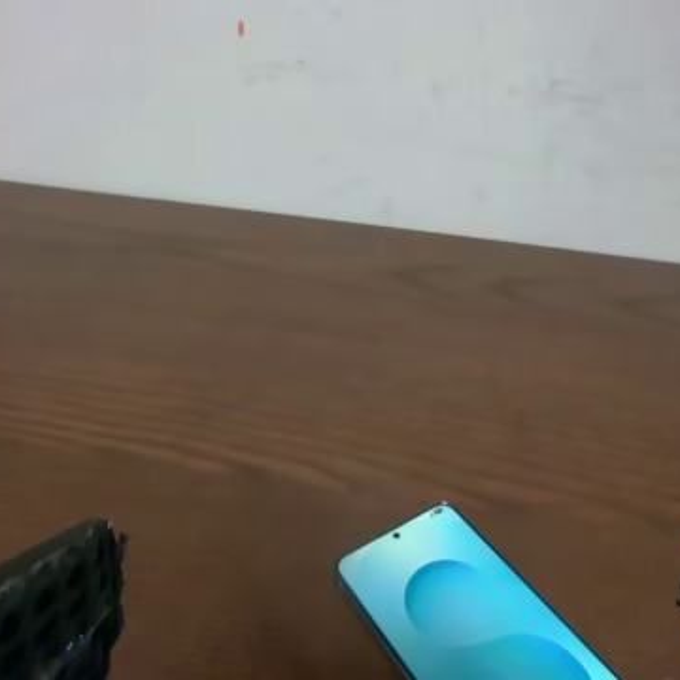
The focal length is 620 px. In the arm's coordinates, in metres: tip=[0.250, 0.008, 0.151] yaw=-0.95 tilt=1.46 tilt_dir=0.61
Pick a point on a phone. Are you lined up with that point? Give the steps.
Phone: at (463, 622)
Going straight down, the gripper lands: below the image
Gap right in the image ≈ 0.040 m
Gap up in the image ≈ 0.090 m
Image right, in the arm's axes = (cos(yaw), sin(yaw)) = (cos(-0.95), sin(-0.95)) = (0.582, -0.813)
Image up, in the arm's axes = (-sin(yaw), cos(yaw)) = (0.813, 0.582)
Move = gap right × image right + gap up × image up = 0.040 × (0.582, -0.813) + 0.090 × (0.813, 0.582) = (0.096, 0.020) m
Target = tip + move = (0.250, 0.008) + (0.096, 0.020) = (0.346, 0.028) m
Length of the move = √(0.096² + 0.020²) = 0.098 m
Lined up (within 0.02 m)? 0.098 ≥ 0.02, so no
